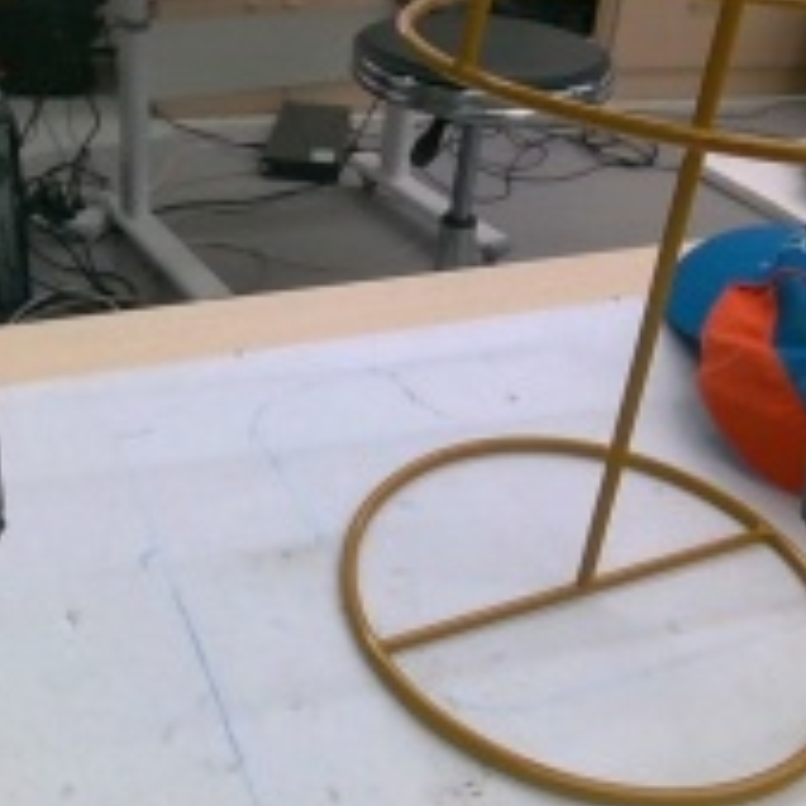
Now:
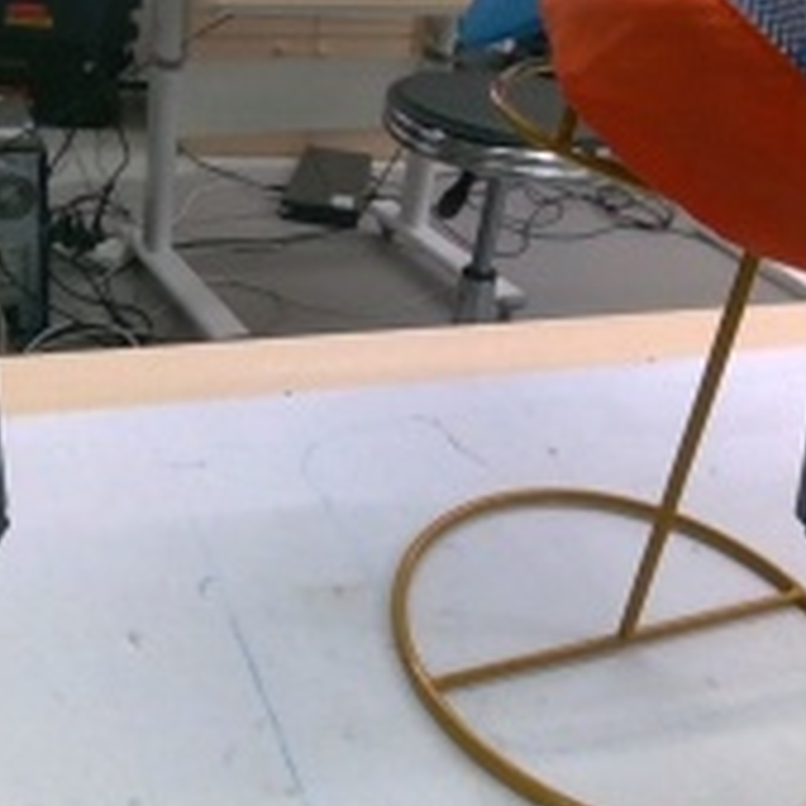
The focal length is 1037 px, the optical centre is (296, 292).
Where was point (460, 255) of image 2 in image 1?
[440, 203]
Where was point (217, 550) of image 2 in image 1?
[161, 520]
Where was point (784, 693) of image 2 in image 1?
[748, 634]
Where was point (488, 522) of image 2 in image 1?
[444, 475]
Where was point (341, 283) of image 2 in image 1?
[324, 238]
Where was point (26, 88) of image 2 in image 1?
out of view
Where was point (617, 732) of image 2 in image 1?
[574, 684]
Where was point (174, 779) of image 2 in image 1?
[110, 762]
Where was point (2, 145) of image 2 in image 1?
out of view
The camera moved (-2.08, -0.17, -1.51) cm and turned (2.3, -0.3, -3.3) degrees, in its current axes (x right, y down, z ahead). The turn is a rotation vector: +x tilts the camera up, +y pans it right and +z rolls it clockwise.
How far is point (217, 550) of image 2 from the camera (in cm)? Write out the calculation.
Same point in image 1: (161, 520)
Lens distortion: small
Corrected for the turn = (161, 520) rotated by (-2.3, 0.3, 3.3) degrees = (151, 556)
Shift in x = 151 - 217 = -66 px
Pixels from centre = 151 - 296 = -145 px
Depth = (focal length * move right - pixels from centre * move ahead) / shift = (1037 * (-2.08) - (-145) * (-1.51)) / (-66) = (-2156.96 - 218.95) / (-66) = -2375.91 / (-66) = 36.0 cm
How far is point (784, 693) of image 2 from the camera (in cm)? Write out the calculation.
Same point in image 1: (748, 634)
Lens distortion: small
Corrected for the turn = (748, 634) rotated by (-2.3, 0.3, 3.3) degrees = (739, 708)
Shift in x = 739 - 784 = -45 px
Pixels from centre = 739 - 296 = 443 px
Depth = (focal length * move right - pixels from centre * move ahead) / shift = (1037 * (-2.08) - 443 * (-1.51)) / (-45) = (-2156.96 - (-668.93)) / (-45) = -1488.03 / (-45) = 33.1 cm
